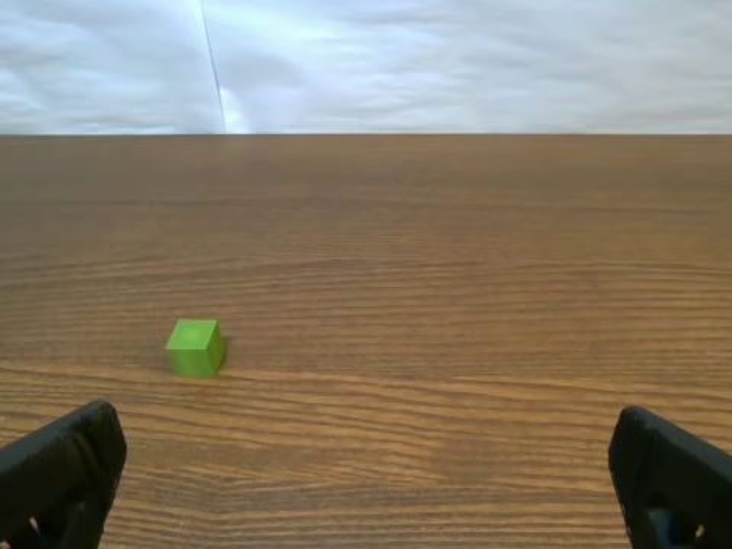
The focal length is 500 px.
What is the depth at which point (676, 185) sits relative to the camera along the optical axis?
509 mm

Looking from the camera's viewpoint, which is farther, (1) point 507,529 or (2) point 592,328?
(2) point 592,328

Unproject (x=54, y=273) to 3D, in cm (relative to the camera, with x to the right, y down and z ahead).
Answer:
(-26.4, -0.1, 41.9)

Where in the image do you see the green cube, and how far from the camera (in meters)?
(192, 349), 0.313 meters

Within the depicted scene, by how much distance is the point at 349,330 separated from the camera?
356 millimetres

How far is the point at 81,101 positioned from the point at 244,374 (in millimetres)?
508

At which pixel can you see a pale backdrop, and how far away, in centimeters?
[519, 61], 57.2 centimeters

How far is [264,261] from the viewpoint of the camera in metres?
0.425

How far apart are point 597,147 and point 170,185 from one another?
19.13 inches

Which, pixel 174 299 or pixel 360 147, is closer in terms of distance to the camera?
pixel 174 299

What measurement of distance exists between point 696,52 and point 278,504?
24.67 inches

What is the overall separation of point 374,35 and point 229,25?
16.4 cm

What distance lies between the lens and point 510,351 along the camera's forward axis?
0.334 metres

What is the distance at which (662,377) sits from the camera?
312mm

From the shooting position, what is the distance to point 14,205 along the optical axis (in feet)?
1.685

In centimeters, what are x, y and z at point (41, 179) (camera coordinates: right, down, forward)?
(-36.5, -10.7, 55.9)

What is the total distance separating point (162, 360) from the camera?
1.103 feet

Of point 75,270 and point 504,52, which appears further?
point 504,52

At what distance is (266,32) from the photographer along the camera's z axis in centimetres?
56.7
